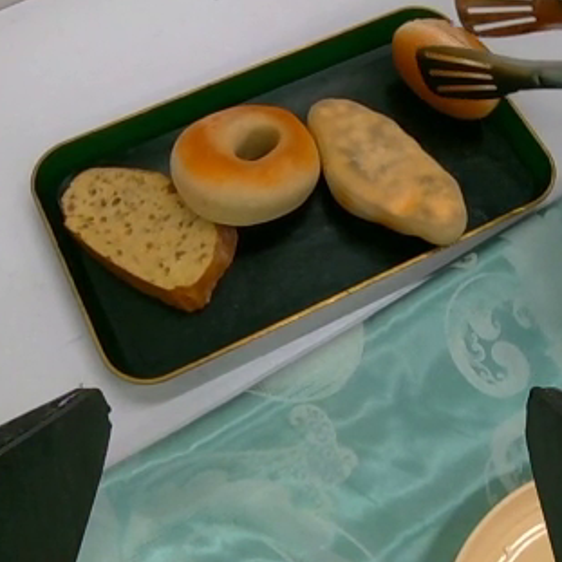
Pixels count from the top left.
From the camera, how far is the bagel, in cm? 42 cm
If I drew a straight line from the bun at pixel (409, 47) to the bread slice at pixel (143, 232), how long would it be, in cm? 21 cm
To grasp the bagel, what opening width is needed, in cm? 9 cm
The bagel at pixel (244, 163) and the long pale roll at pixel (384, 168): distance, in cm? 8 cm
